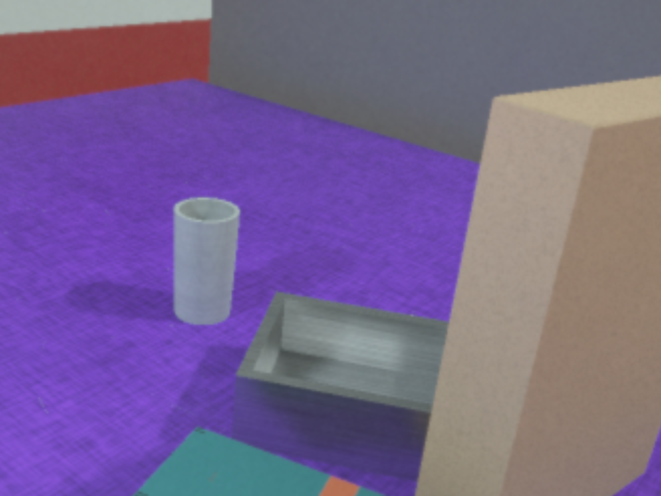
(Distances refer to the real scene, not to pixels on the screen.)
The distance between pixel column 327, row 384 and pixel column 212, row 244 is 10.6 centimeters.
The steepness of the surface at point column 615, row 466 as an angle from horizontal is 90 deg.
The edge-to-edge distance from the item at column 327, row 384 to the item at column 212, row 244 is 4.3 centimeters.
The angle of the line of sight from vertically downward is 66 deg.
